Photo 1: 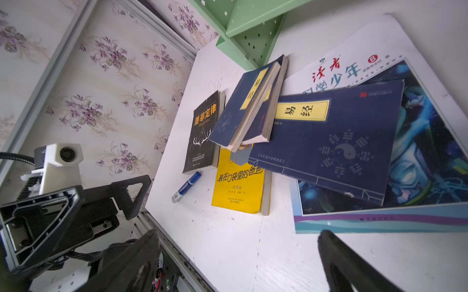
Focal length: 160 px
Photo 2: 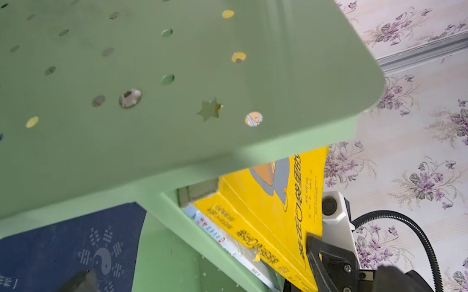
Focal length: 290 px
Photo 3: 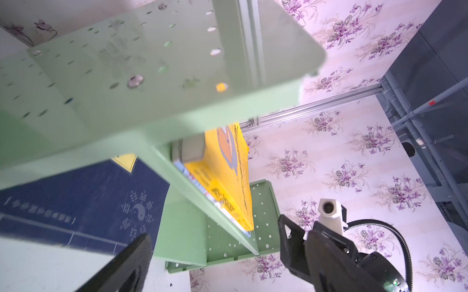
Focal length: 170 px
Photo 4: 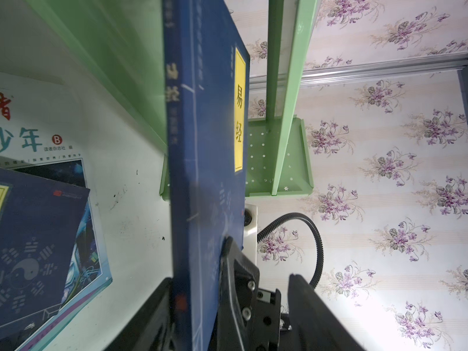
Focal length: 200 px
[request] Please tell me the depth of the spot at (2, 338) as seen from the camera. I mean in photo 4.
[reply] The camera is separated from the spot at (2, 338) by 16.6 cm.
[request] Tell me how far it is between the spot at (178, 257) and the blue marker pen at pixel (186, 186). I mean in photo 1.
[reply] distance from the spot at (178, 257) to the blue marker pen at pixel (186, 186) is roughly 16.3 cm
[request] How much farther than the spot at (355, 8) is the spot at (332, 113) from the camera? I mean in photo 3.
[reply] With the spot at (355, 8) set to zero depth, the spot at (332, 113) sits at 34.3 cm.
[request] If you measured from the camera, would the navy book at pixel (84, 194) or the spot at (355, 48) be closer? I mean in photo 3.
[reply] In the comparison between the navy book at pixel (84, 194) and the spot at (355, 48), the closer to the camera is the navy book at pixel (84, 194).
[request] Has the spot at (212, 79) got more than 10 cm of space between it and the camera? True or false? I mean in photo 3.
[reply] false
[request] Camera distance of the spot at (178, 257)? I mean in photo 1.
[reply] The scene depth at the spot at (178, 257) is 40.9 cm.
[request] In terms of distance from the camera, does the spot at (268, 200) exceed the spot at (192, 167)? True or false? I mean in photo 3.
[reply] true
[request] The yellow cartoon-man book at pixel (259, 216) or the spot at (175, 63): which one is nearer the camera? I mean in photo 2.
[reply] Between the yellow cartoon-man book at pixel (259, 216) and the spot at (175, 63), the one that comes first in depth is the spot at (175, 63).
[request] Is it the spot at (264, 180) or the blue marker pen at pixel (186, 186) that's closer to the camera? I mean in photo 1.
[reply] Between the spot at (264, 180) and the blue marker pen at pixel (186, 186), the one closer to the camera is the spot at (264, 180).
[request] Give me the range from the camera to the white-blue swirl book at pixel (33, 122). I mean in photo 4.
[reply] From the lens, the white-blue swirl book at pixel (33, 122) is about 20.6 cm away.
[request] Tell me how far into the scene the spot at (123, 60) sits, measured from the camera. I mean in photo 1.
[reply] The z-distance from the camera to the spot at (123, 60) is 66.0 cm.
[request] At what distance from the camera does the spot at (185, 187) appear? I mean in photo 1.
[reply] The camera is separated from the spot at (185, 187) by 45.6 cm.
